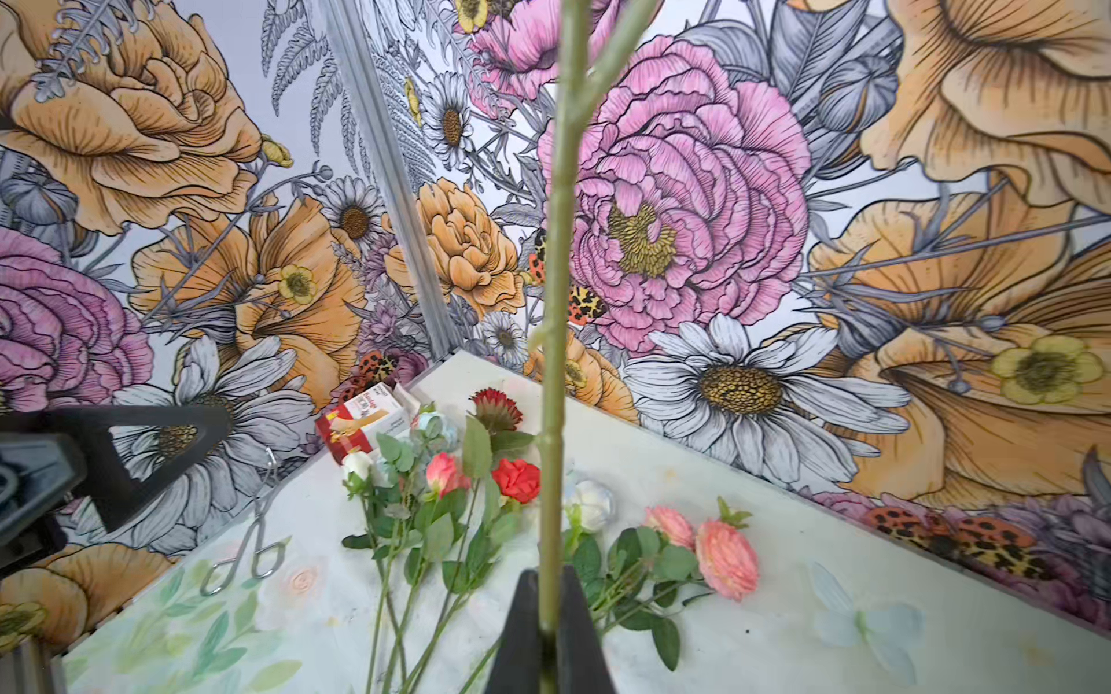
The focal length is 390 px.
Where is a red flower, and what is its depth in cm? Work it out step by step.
Pixel: (499, 415)
Edge pixels: (479, 391), (513, 430)
Apparent size = √((513 - 479)² + (430 - 391)²) = 52 px
Actual size ≈ 8.4 cm
Distance = focal length · actual size / apparent size = 390 · 8.4 / 52 = 63.0 cm
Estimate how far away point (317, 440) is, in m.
0.732
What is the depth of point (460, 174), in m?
0.622
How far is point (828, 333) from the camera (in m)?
0.426
